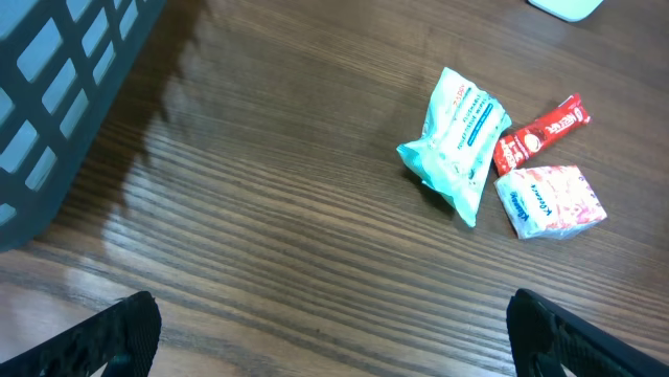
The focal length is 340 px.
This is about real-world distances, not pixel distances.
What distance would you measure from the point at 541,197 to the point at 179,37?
32.2 cm

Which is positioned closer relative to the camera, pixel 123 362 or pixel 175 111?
pixel 123 362

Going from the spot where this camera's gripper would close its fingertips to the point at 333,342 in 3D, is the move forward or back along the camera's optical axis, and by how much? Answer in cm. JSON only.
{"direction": "forward", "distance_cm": 12.0}

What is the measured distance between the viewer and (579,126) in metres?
0.363

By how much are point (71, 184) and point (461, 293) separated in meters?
0.275

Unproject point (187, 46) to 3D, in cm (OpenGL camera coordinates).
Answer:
(-12.1, 11.7, -27.7)

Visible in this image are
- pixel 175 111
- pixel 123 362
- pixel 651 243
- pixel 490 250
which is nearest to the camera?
pixel 123 362

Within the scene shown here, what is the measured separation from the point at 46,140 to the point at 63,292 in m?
0.089

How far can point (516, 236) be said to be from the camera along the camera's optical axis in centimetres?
28.4

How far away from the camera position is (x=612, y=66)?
42.9cm

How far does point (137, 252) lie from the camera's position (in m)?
0.207

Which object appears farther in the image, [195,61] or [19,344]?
[195,61]

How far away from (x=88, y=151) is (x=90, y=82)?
0.196ft

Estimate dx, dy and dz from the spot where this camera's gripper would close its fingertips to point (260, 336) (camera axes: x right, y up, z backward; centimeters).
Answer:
(-4.5, -5.6, -11.1)

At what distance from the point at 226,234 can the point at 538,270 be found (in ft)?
0.812

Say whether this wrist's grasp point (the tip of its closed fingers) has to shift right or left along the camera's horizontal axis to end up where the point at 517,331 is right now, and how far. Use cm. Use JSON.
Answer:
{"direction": "right", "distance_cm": 4.9}

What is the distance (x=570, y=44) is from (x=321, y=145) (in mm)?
374

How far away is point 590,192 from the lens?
0.280m

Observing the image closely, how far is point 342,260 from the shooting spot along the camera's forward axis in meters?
0.238

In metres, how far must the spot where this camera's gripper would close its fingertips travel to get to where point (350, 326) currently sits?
0.139

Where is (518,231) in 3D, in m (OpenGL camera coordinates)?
(0.151, -0.035, -0.278)

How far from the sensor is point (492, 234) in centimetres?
27.9

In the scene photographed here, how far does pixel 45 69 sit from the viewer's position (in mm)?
140

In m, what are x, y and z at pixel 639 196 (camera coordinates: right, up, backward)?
(0.310, -0.008, -0.343)

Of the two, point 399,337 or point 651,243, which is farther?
point 651,243

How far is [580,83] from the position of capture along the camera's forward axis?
1.299 feet

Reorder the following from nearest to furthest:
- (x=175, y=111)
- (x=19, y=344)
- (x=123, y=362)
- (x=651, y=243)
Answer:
(x=123, y=362) → (x=19, y=344) → (x=175, y=111) → (x=651, y=243)
